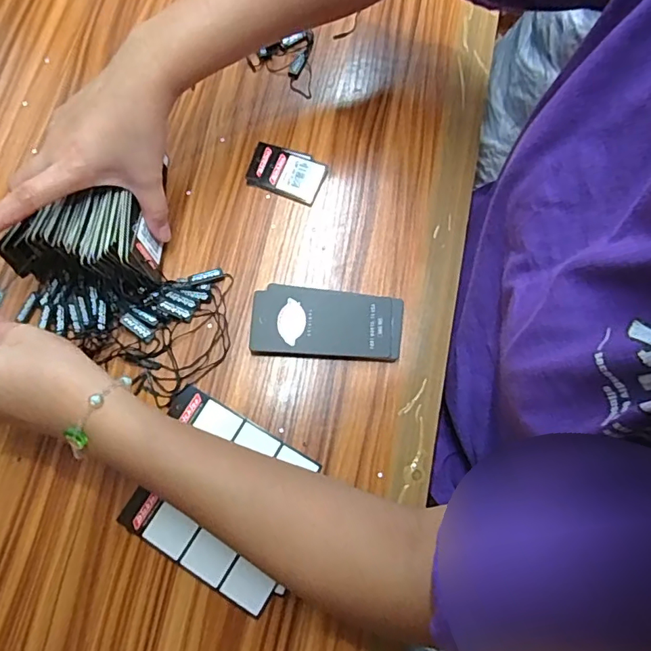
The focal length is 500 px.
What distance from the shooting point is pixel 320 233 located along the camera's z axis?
1.369 feet

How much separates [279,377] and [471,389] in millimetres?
149

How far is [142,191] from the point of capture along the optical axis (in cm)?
36.1

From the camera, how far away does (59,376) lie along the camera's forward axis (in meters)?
0.287

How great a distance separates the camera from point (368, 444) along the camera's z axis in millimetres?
370

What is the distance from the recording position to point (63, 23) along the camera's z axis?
47.4cm

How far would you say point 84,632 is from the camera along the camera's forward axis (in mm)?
336

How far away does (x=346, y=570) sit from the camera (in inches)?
10.12

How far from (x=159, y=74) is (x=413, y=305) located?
24.5 centimetres

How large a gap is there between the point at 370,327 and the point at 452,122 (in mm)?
215

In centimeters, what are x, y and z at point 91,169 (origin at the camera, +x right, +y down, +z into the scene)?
(-15.9, -10.6, 33.8)

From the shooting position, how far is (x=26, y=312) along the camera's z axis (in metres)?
0.389

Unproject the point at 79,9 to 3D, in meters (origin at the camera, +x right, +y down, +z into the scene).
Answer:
(-0.238, -0.306, 0.479)

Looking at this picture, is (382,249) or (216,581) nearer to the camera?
(216,581)

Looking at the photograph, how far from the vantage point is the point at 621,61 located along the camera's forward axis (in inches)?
9.65

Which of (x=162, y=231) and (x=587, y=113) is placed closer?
(x=587, y=113)

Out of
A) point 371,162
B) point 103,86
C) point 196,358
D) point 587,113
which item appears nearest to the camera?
point 587,113

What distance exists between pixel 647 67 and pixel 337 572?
0.956 ft

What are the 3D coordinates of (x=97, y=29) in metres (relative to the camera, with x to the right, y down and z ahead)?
(-0.217, -0.282, 0.472)

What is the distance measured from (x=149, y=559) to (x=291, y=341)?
0.600 ft

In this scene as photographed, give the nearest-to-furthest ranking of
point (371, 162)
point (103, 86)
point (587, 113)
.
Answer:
point (587, 113) → point (103, 86) → point (371, 162)

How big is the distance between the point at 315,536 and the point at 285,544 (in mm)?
17
